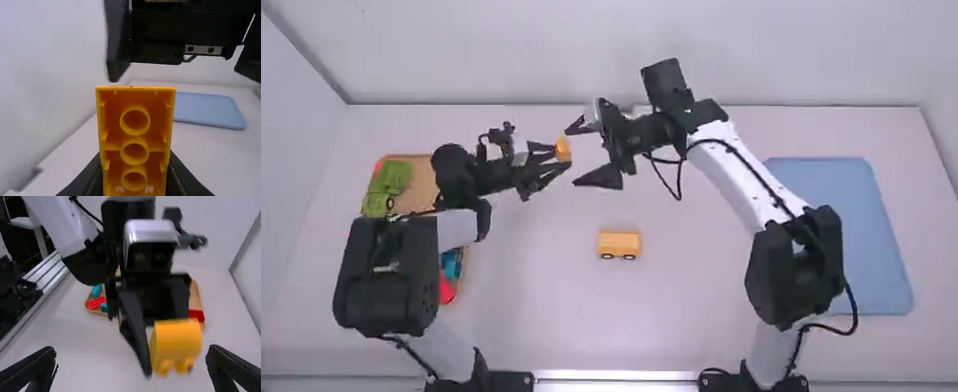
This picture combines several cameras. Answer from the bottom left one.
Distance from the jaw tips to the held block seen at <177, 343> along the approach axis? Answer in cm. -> 1.2
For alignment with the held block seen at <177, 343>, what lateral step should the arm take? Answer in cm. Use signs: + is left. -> -3.0
